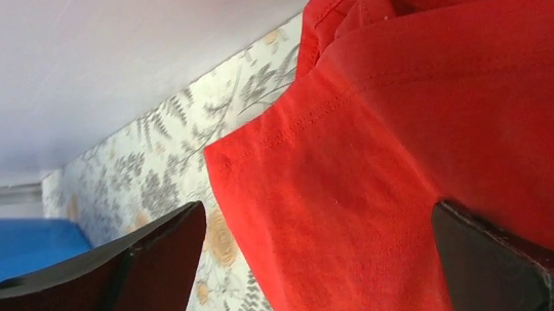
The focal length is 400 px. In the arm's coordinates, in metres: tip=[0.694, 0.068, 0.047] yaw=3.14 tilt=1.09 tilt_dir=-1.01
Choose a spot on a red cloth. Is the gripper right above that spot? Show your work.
Red cloth: at (472, 66)
Where the gripper would land: (357, 203)
Gap right in the picture ~ 0.049 m
Gap up in the picture ~ 0.048 m
Picture right, in the arm's axes = (cos(yaw), sin(yaw)) = (cos(3.14), sin(3.14)) = (-1.000, 0.002)
Picture up, in the arm's axes = (-sin(yaw), cos(yaw)) = (-0.002, -1.000)
Move = gap right * picture right + gap up * picture up = 0.049 * (-1.000, 0.002) + 0.048 * (-0.002, -1.000) = (-0.049, -0.048) m
Goal = tip + move = (0.694, 0.068) + (-0.049, -0.048) = (0.645, 0.020) m
Distance to move = sqrt((-0.049)**2 + (-0.048)**2) = 0.069 m
Lined up (within 0.02 m)? 0.069 >= 0.02, so no
